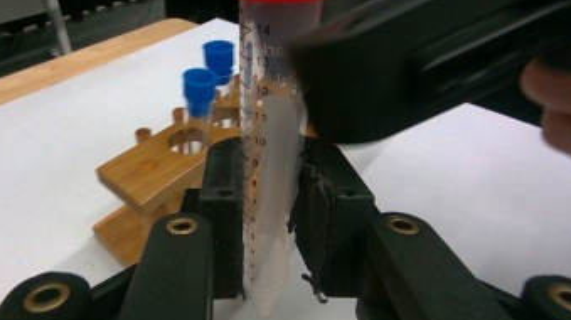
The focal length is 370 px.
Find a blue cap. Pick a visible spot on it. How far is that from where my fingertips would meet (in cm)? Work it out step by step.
Where the fingertips would meet: at (267, 181), depth ≈ 11.4 cm
Blue cap: at (199, 76), depth ≈ 17.4 cm
Ahead = object depth − fingertip depth = 17.4 − 11.4 = 6.0 cm
Right of the fingertips ≈ -2.7 cm
Down from the fingertips ≈ -4.6 cm
Straight-line distance = √(ahead² + right² + down²) = √(6.0² + (-2.7)² + (-4.6)²) = 8.0 cm
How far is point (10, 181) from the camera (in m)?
0.287
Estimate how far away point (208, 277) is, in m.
0.058
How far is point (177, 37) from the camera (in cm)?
50.2
